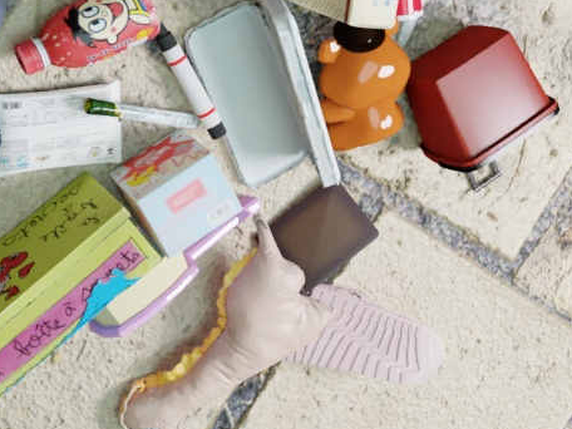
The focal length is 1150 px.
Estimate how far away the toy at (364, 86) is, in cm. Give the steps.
Opposite edges: (339, 21), (339, 151)
True size across the view ≈ 14.1 cm
Apparent size = 151 − 21 = 130 px
Distance = focal length × true size ÷ apparent size = 1150 × 14.1 ÷ 130 = 124.7 cm
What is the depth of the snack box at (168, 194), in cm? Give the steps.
Opposite edges: (149, 145), (206, 235)
True size across the view ≈ 10.9 cm
Apparent size = √((206 − 149)² + (235 − 145)²) = 107 px
Distance = focal length × true size ÷ apparent size = 1150 × 10.9 ÷ 107 = 117.1 cm
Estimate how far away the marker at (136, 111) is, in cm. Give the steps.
Opposite edges: (83, 105), (200, 123)
True size across the view ≈ 12.1 cm
Apparent size = √((200 − 83)² + (123 − 105)²) = 118 px
Distance = focal length × true size ÷ apparent size = 1150 × 12.1 ÷ 118 = 117.9 cm
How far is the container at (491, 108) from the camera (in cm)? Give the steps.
Opposite edges: (417, 58), (496, 176)
True size across the view ≈ 16.4 cm
Apparent size = √((496 − 417)² + (176 − 58)²) = 142 px
Distance = focal length × true size ÷ apparent size = 1150 × 16.4 ÷ 142 = 132.8 cm
